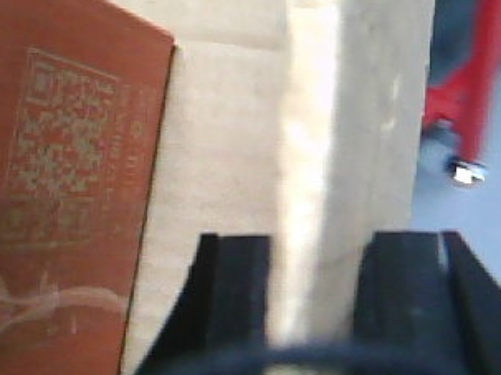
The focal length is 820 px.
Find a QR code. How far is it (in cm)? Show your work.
Position in the image: (68, 96)
Edge pixels: (49, 197), (75, 63)
Span in the image = √((75 - 49)² + (197 - 63)²) = 136 px
Real span ≈ 3.8 cm
Depth = focal length · real span / span in the image = 820 · 3.8 / 136 = 22.9 cm
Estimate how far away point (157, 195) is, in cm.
28.0
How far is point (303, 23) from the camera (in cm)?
9.5
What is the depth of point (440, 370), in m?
0.085
